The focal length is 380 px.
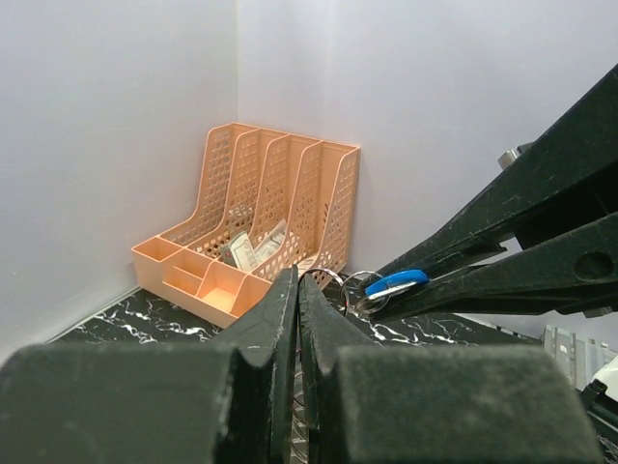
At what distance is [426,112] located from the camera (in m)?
0.663

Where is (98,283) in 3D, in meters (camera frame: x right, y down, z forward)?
(-0.387, 0.093, 0.714)

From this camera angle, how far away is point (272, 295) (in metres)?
0.116

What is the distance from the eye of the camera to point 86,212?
2.158 feet

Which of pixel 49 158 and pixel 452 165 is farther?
pixel 452 165

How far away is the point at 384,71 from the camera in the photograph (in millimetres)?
671

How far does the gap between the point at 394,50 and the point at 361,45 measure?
62mm

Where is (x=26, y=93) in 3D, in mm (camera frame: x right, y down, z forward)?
(-395, -203, 536)

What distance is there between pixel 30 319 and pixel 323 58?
69.6 cm

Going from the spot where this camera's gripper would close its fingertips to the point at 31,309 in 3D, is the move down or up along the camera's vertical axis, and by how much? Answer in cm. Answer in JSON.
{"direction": "down", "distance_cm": 10.6}

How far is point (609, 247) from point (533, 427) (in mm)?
92

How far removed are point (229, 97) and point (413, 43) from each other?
41.8cm

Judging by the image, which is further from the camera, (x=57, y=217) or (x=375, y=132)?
(x=375, y=132)

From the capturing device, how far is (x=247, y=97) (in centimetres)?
85.5

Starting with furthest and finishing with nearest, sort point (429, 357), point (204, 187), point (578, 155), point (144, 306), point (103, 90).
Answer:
point (204, 187) > point (144, 306) > point (103, 90) > point (578, 155) > point (429, 357)

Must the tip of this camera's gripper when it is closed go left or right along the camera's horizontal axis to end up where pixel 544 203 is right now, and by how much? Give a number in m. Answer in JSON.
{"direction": "right", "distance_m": 0.074}

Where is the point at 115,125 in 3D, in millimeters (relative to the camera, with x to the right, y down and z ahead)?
(-327, -192, 658)

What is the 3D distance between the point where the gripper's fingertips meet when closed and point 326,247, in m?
0.619

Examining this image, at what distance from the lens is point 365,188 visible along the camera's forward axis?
786mm

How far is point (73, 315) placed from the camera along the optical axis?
675 mm

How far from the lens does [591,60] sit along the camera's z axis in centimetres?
52.4

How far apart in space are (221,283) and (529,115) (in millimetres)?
596

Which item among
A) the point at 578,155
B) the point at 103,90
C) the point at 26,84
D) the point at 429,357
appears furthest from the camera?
the point at 103,90

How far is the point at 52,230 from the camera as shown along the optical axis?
0.618 metres

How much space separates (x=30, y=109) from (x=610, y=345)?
1030mm

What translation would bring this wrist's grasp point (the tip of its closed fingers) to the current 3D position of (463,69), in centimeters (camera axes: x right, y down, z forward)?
(26.3, -28.6, 45.7)

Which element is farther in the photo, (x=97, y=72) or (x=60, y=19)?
(x=97, y=72)
